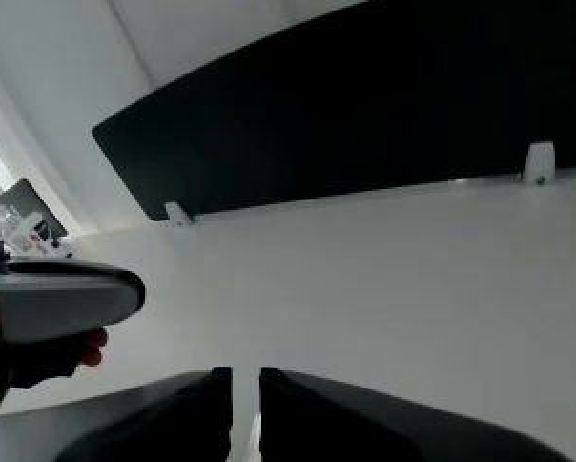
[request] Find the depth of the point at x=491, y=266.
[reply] It's about 28.5 cm away.
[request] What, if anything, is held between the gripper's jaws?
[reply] nothing clearly visible
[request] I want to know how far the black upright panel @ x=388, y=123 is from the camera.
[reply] Depth: 35.0 cm.
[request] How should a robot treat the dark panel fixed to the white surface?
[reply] avoid bumping it; leave it clamped
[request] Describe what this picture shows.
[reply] A gripper's dark jaws face a white desk surface with a black panel clamped along it, while a grey rounded object and some clutter appear at the left.
